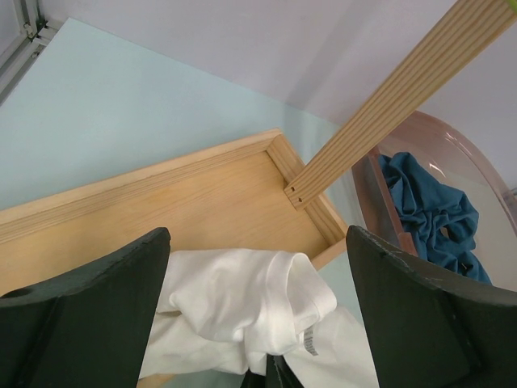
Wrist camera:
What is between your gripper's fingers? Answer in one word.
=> Cloth
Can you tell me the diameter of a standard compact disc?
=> A standard compact disc is 12 centimetres in diameter.
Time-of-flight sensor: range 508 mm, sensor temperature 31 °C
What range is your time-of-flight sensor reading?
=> My time-of-flight sensor is reading a range of 508 mm.
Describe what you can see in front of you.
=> I see a crumpled white cloth between my two black gripper fingers, over a tan wooden board with a raised edge on a pale blue surface. A wooden bar slants up from the board toward the upper right. To the right, a clear container holds a crumpled dark teal cloth.
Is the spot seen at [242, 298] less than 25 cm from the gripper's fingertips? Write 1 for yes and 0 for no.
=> 1
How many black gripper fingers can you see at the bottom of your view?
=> Two fingers
